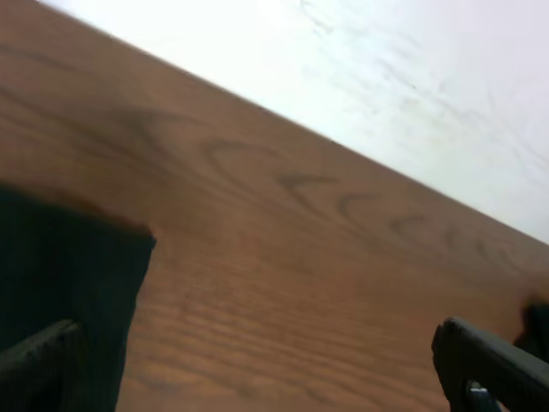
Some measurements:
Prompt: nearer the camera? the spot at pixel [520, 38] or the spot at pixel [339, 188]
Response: That would be the spot at pixel [520, 38].

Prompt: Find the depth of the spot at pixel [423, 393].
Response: Depth: 47.6 centimeters.

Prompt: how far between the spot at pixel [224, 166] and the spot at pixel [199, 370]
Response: That's roughly 22.0 centimeters.

